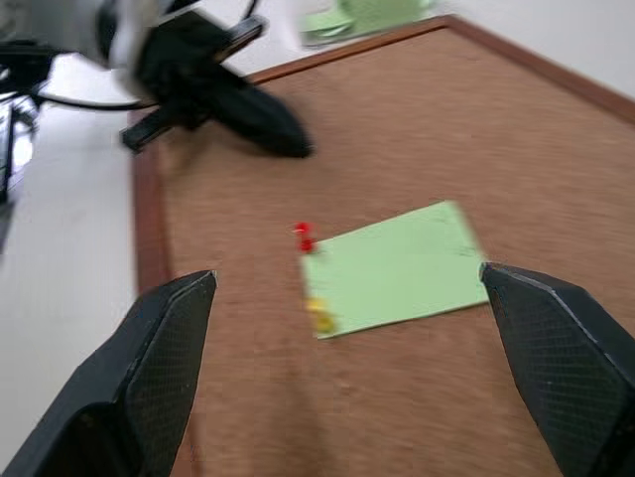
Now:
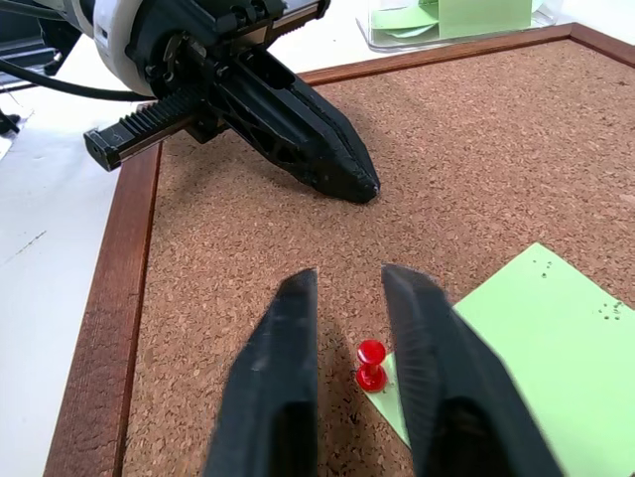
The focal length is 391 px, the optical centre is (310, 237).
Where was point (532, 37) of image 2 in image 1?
[418, 28]
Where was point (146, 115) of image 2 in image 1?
[155, 116]
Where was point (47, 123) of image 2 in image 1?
[58, 134]
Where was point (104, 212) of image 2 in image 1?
[125, 189]
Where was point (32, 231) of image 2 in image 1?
[76, 208]
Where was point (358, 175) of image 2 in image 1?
[293, 140]
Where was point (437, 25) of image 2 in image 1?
[352, 23]
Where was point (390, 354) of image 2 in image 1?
[317, 235]
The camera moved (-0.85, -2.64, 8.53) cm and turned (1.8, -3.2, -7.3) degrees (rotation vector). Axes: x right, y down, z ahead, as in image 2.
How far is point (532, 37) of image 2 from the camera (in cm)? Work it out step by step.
Same point in image 1: (418, 28)
Lens distortion: small
Without the rotation = (418, 28) rotated by (-1.8, 3.2, 7.3) degrees = (465, 56)
Parallax in x = 465 - 532 = -67 px
Pixels from centre = 465 - 310 = 155 px
Depth = (focal length * move right - pixels from centre * move ahead) / parallax = (391 * (-0.85) - 155 * 8.53) / (-67) = (-332.35 - 1322.15) / (-67) = -1654.5 / (-67) = 24.7 cm
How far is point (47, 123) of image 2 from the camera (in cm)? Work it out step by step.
Same point in image 1: (58, 134)
Lens distortion: small
Without the rotation = (58, 134) rotated by (-1.8, 3.2, 7.3) degrees = (103, 122)
Parallax in x = 103 - 47 = 56 px
Pixels from centre = 103 - 310 = -207 px
Depth = (focal length * move right - pixels from centre * move ahead) / parallax = (391 * (-0.85) - (-207) * 8.53) / 56 = (-332.35 - (-1765.71)) / 56 = 1433.36 / 56 = 25.6 cm
